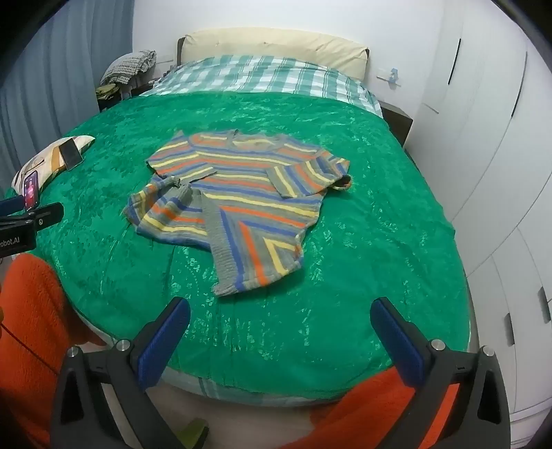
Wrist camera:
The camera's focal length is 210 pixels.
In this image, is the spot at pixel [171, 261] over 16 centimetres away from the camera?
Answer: yep
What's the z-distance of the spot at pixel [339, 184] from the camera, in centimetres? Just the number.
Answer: 38.9
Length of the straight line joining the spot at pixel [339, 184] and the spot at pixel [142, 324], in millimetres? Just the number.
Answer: 402
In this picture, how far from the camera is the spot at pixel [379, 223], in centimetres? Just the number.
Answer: 35.8
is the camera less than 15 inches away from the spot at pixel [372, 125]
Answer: nope
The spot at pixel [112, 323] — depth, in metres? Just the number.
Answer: 0.217
